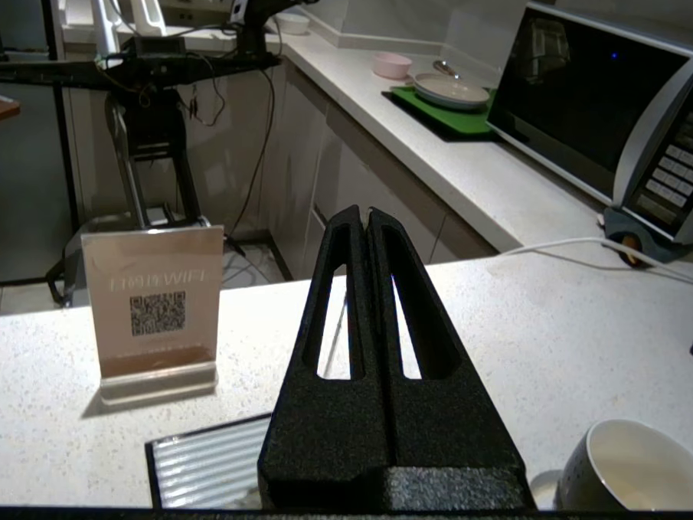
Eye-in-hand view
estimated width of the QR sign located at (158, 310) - 4cm.
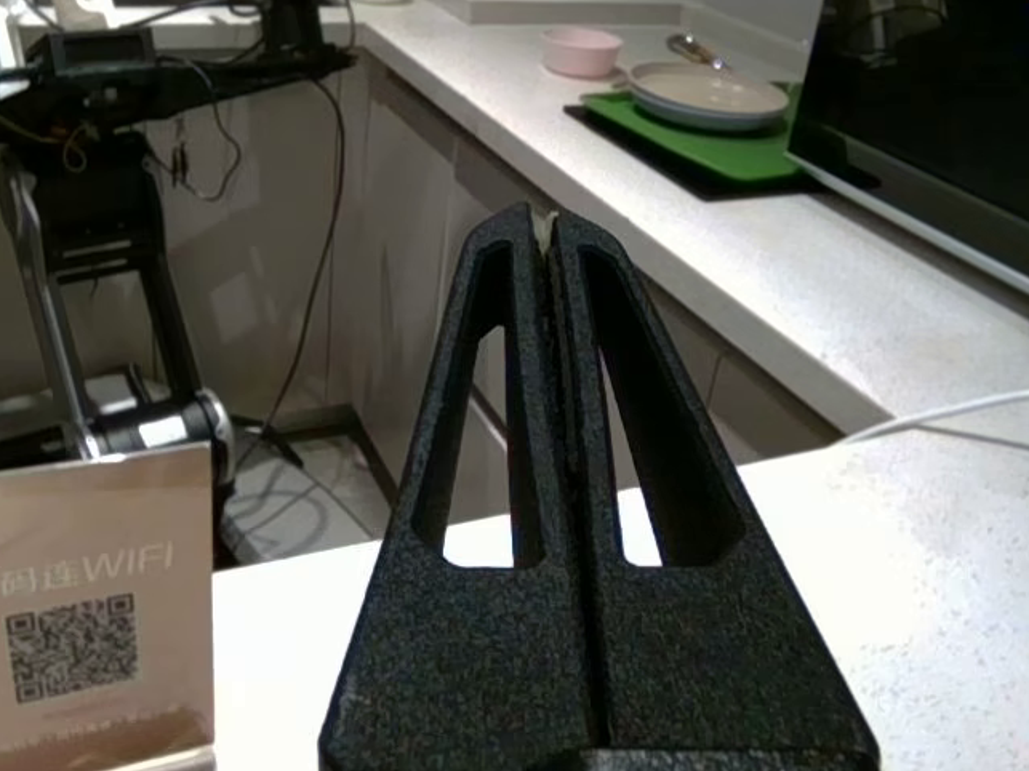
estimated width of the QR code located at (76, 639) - 4cm.
